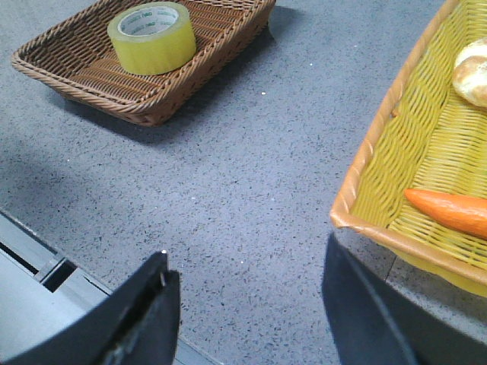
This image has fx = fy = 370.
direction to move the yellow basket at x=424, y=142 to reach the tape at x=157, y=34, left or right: left
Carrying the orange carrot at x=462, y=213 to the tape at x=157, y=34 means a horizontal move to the left in the frame.
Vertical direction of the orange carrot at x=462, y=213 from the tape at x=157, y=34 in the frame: down
